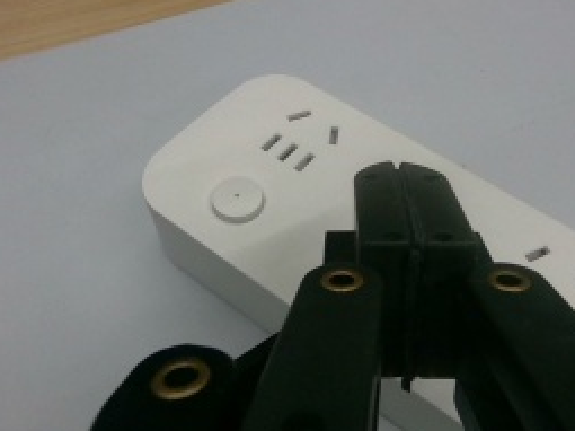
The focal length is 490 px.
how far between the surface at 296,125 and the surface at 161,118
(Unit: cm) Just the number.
7.2
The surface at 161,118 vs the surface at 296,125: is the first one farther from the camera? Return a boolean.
true
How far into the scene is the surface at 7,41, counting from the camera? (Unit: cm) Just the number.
25.8
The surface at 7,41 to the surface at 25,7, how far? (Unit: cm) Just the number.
2.7
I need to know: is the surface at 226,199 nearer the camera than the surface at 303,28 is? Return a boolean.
true
